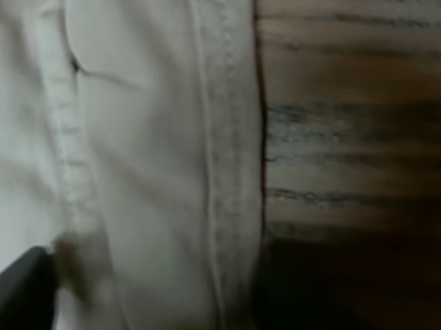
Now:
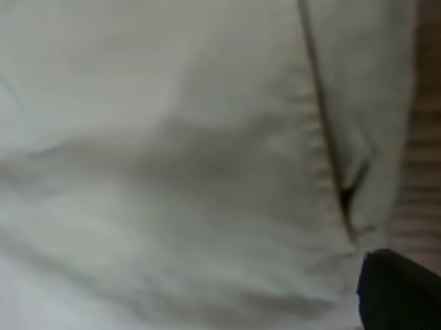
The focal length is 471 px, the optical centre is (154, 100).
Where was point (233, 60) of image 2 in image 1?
out of view
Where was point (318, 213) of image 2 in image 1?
out of view
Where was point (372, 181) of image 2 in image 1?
out of view
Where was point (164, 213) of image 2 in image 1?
out of view
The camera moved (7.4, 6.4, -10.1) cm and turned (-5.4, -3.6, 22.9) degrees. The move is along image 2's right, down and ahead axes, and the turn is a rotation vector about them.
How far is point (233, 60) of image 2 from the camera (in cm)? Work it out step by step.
In image 1: out of view, so can't triangulate
Estimated depth ≈ 18.2 cm
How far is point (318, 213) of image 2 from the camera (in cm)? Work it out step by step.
In image 1: out of view, so can't triangulate
Estimated depth ≈ 18.4 cm
